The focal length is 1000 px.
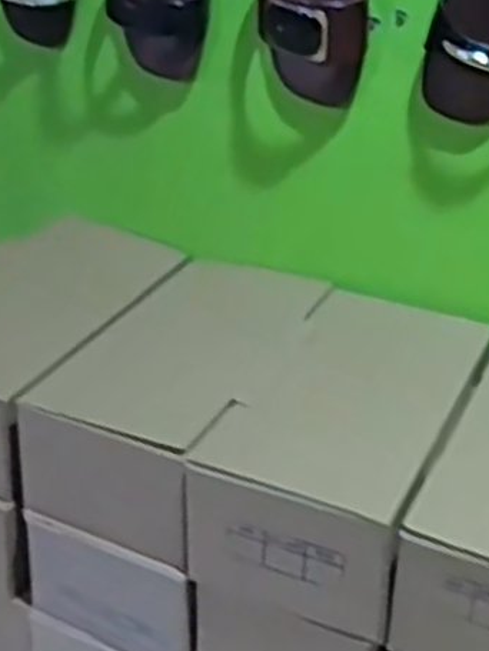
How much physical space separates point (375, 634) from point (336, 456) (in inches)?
4.53

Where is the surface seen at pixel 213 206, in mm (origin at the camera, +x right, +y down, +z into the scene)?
(-29, -111, 922)

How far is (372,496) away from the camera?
2.066 feet

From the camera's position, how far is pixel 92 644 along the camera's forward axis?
0.794 m

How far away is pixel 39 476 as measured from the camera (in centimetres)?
74.1

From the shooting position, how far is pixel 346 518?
2.034 ft

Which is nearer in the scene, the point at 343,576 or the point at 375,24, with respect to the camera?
the point at 343,576

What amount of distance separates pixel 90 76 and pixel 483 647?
580mm

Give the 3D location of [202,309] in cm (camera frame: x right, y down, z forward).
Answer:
(-3.6, -1.4, 84.2)

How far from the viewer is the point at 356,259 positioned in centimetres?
87.2

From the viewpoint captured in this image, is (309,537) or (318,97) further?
(318,97)

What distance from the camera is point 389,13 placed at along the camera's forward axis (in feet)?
2.461

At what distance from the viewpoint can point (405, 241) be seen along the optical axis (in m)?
0.832

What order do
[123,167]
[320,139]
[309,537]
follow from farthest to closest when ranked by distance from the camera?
[123,167], [320,139], [309,537]

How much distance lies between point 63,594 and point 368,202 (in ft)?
1.307

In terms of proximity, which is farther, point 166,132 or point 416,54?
point 166,132

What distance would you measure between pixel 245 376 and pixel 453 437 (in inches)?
6.15

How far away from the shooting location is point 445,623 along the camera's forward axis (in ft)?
2.068

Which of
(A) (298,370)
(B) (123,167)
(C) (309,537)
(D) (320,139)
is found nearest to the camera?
(C) (309,537)

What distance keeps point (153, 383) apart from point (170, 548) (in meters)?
0.116

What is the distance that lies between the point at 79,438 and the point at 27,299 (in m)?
0.199

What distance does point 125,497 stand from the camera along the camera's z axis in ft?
2.281

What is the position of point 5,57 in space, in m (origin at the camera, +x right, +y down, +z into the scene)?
(-0.225, -0.251, 0.923)
